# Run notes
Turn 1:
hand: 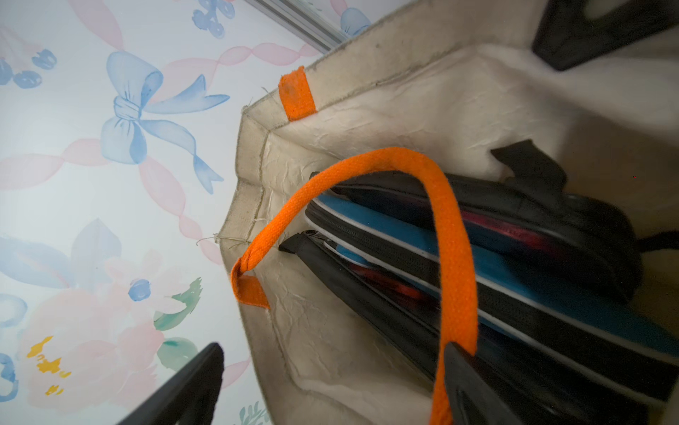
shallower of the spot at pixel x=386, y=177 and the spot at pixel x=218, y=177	the spot at pixel x=386, y=177
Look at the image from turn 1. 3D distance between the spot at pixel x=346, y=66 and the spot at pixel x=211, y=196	325 mm
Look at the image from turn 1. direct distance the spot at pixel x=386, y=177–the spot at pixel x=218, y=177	322 mm
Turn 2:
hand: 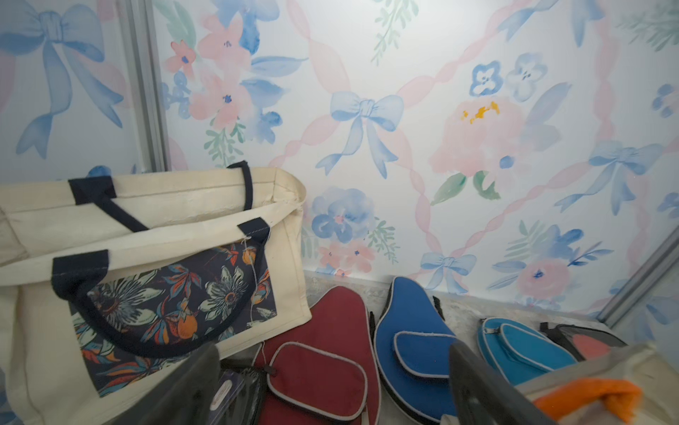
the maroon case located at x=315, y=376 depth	343 mm
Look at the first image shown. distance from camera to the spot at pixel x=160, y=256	360 mm
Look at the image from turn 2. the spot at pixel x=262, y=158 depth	501 mm
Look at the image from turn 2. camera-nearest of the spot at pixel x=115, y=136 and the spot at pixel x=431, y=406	the spot at pixel x=431, y=406
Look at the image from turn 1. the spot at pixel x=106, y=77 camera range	319 mm
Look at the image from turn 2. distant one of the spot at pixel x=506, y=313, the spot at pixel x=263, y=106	the spot at pixel x=506, y=313
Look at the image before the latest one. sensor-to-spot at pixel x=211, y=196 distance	392 mm
